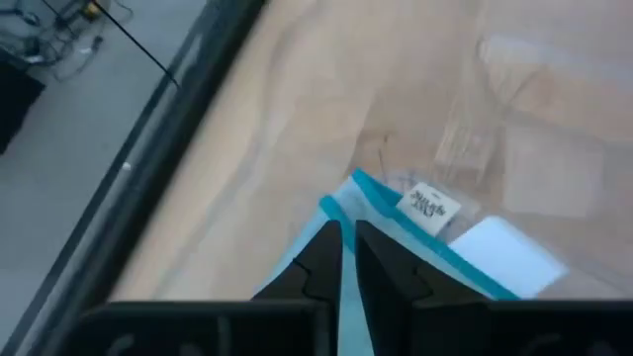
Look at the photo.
Q1. I wonder if the point at (501, 53) is further away from the camera than the point at (376, 237).
A: No
B: Yes
A1. B

Q2. I wonder if the point at (436, 275) is further away from the camera than the point at (45, 171).
A: Yes
B: No
A2. B

Q3. I wonder if the point at (415, 112) is further away from the camera than the point at (400, 270).
A: Yes
B: No
A3. A

Q4. how far apart the point at (436, 275) and the point at (22, 277)
A: 194 mm
B: 414 mm
C: 1879 mm
D: 882 mm
A4. C

Q5. In the actual world, the point at (376, 237) is how far from the point at (501, 53)?
A: 276 mm
B: 161 mm
C: 93 mm
A5. B

